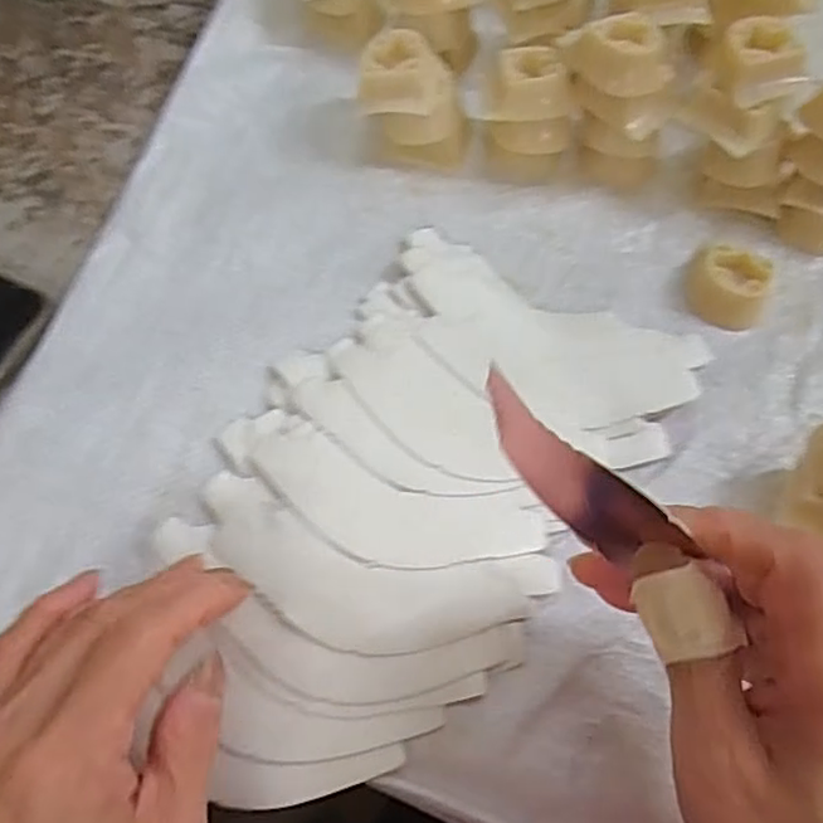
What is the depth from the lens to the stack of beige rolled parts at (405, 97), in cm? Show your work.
Edge pixels: (409, 28), (409, 162)
Physical size across the view ≈ 6.5 cm
Size in pixels = 162 - 28 = 134 px
Focal length ≈ 770 px
Distance = focal length × physical size / size in pixels = 770 × 6.5 / 134 = 37.4 cm
